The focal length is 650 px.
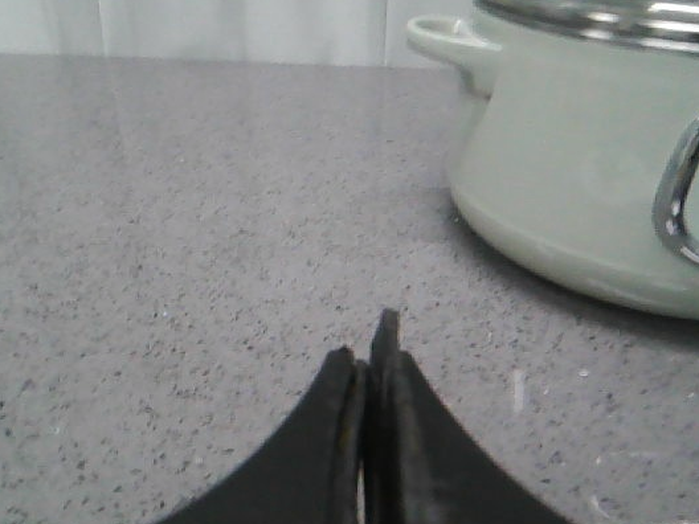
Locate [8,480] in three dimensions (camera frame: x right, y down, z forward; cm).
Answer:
(-11.4, 7.3, 22.5)

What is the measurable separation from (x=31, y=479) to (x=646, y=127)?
0.261 m

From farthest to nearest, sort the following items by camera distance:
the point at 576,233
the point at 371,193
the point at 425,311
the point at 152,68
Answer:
the point at 152,68 > the point at 371,193 > the point at 425,311 > the point at 576,233

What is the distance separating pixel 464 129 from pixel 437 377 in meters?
0.143

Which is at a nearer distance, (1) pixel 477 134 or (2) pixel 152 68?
(1) pixel 477 134

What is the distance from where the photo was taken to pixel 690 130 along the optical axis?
248mm

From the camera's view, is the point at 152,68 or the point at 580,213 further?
the point at 152,68

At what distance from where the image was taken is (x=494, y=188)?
1.054ft

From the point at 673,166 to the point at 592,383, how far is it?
9.5 centimetres

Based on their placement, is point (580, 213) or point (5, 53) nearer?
point (580, 213)

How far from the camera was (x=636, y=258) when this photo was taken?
0.921 feet

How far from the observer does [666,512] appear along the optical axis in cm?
21.5

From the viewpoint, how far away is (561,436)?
0.803ft

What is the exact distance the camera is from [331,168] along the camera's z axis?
1.562ft

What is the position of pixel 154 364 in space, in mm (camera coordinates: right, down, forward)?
(-82, 43, 279)

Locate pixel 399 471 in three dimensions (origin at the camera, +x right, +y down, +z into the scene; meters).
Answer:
(0.006, 0.025, 0.079)

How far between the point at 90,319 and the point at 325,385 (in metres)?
0.235

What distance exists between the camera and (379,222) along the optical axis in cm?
40.0

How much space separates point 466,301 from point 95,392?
17.3cm

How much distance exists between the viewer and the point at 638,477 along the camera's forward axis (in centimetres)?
22.8

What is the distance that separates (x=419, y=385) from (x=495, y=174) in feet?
0.773

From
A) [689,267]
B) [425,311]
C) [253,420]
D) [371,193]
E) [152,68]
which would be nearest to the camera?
[253,420]

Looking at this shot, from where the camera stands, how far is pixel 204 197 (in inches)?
16.72
